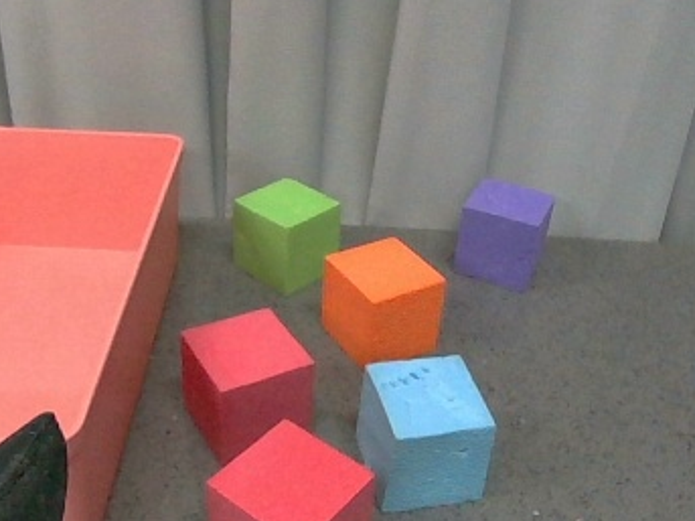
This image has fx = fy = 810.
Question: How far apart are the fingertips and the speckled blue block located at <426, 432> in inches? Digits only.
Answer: 12.9

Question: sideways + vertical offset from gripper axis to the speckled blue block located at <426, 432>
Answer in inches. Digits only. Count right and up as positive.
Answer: [1.7, -8.1]

